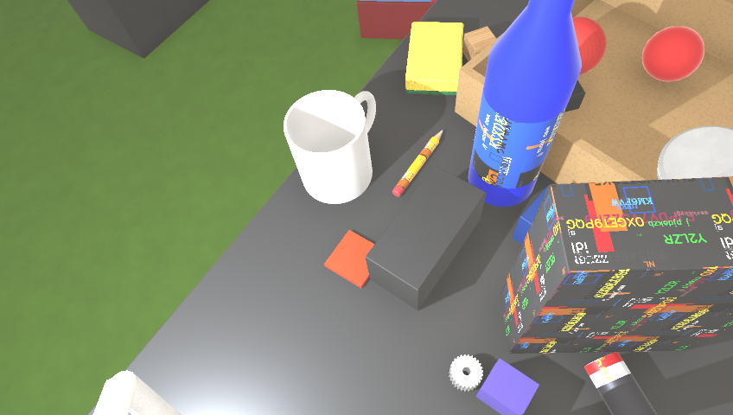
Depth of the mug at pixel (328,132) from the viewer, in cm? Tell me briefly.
Somewhere near 59.4 cm.
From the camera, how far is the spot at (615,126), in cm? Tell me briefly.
Estimated at 59.5 cm.
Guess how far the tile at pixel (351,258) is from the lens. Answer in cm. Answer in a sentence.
It's about 53.7 cm away.
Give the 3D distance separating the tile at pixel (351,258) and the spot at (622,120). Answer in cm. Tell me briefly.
Close to 37.2 cm.
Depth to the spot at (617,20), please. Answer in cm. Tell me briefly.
About 68.0 cm.
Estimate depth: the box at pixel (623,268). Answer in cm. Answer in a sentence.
It's 29.1 cm away.
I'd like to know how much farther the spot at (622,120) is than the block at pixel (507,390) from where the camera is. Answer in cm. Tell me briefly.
Something like 17.5 cm.
